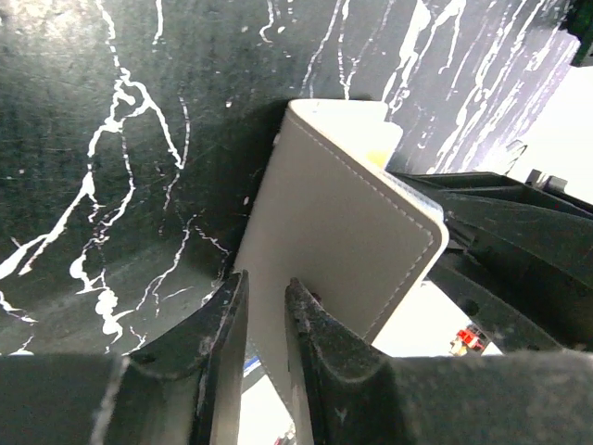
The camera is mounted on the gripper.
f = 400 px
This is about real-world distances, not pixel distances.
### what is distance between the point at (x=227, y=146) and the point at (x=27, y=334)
~9.4cm

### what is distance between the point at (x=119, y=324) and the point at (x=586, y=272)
~18.5cm

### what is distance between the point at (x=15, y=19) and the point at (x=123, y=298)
~10.6cm

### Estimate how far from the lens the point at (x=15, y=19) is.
~7.6cm

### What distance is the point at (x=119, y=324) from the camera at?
~16.2cm

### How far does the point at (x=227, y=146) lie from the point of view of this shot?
~14.6cm

